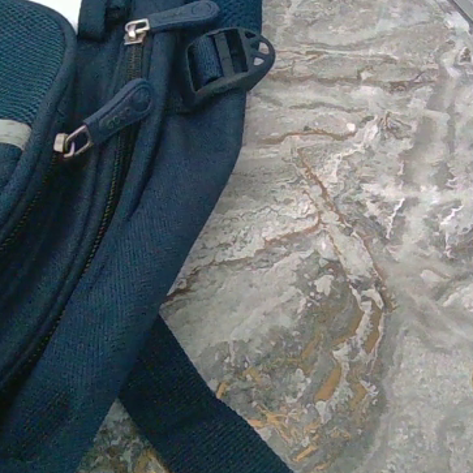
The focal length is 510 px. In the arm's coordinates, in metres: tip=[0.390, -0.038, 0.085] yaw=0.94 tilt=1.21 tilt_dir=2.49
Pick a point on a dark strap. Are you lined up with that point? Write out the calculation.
Dark strap: at (193, 404)
Going straight down, the gripper lands at: (214, 461)
Gap right in the image ≈ -0.006 m
Gap up in the image ≈ 0.015 m
Image right, in the arm's axes = (cos(yaw), sin(yaw)) = (cos(0.94), sin(0.94)) = (0.590, 0.808)
Image up, in the arm's axes = (-sin(yaw), cos(yaw)) = (-0.808, 0.590)
Move = gap right × image right + gap up × image up = -0.006 × (0.590, 0.808) + 0.015 × (-0.808, 0.590) = (-0.016, 0.004) m
Goal = tip + move = (0.390, -0.038) + (-0.016, 0.004) = (0.374, -0.034) m
Length of the move = √((-0.016)² + 0.004²) = 0.016 m
Lined up (within 0.02 m)? 0.016 < 0.02, so yes
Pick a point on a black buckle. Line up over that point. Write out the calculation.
Black buckle: at (226, 63)
Going straight down, the gripper lands at: (214, 461)
Gap right in the image ≈ 0.003 m
Gap up in the image ≈ 0.130 m
Image right, in the arm's axes = (cos(yaw), sin(yaw)) = (cos(0.94), sin(0.94)) = (0.590, 0.808)
Image up, in the arm's axes = (-sin(yaw), cos(yaw)) = (-0.808, 0.590)
Move = gap right × image right + gap up × image up = 0.003 × (0.590, 0.808) + 0.130 × (-0.808, 0.590) = (-0.103, 0.079) m
Goal = tip + move = (0.390, -0.038) + (-0.103, 0.079) = (0.287, 0.041) m
Length of the move = √((-0.103)² + 0.079²) = 0.130 m
Lined up to begin with (within 0.02 m)? 0.130 ≥ 0.02, so no
